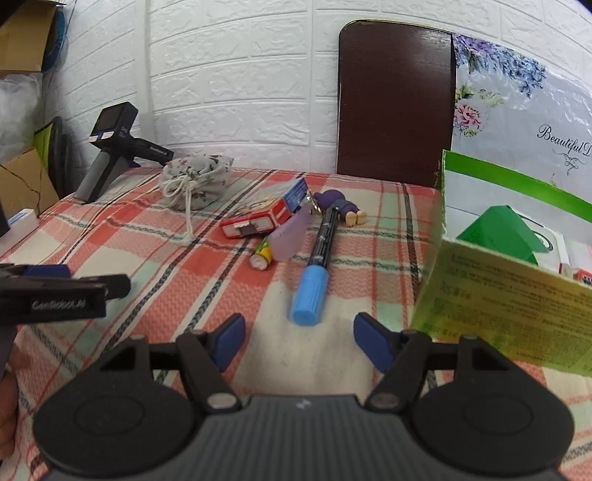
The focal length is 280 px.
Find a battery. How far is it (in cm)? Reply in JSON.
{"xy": [259, 261], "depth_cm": 20.2}
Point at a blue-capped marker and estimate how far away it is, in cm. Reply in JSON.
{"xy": [307, 306], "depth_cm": 15.7}
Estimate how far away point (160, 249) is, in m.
0.226
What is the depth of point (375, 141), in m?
0.369
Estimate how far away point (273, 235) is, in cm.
20.6
